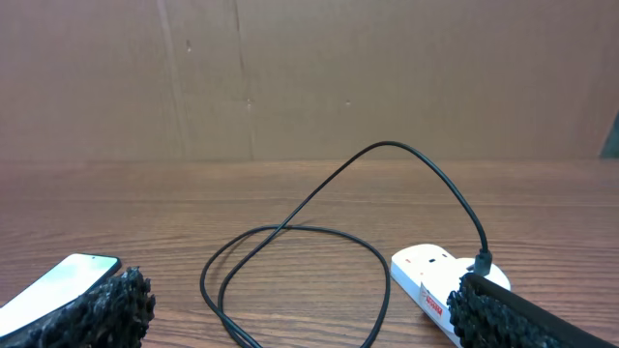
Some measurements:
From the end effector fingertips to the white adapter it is 21.8 cm.
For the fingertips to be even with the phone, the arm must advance 20.8 cm.
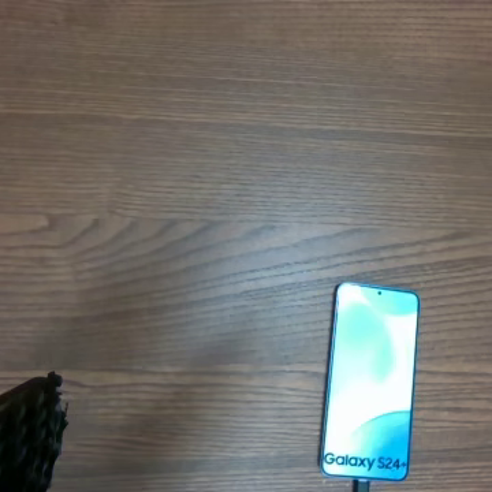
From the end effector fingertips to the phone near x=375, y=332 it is 30.1 cm.
